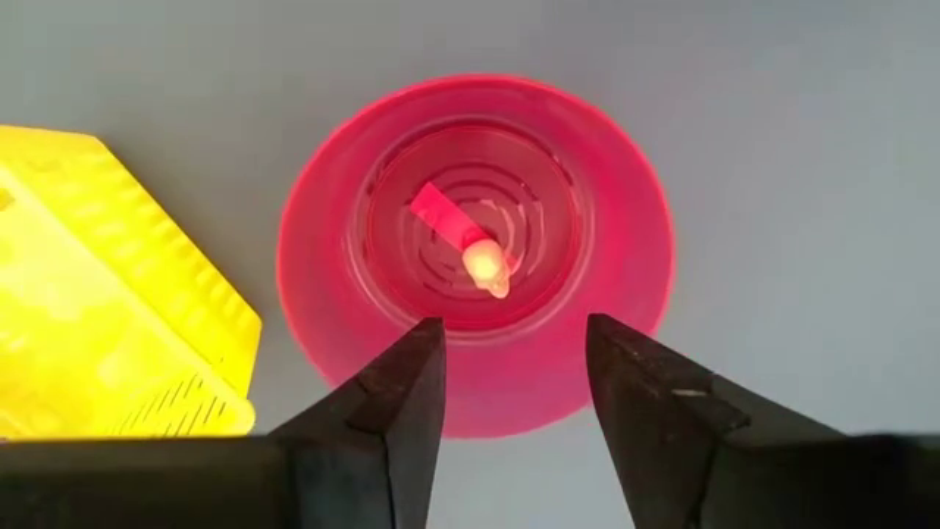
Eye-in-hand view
hand move to the round pink bowl seen at <520, 152>	right: 0.8 cm, up: 3.3 cm and forward: 7.7 cm
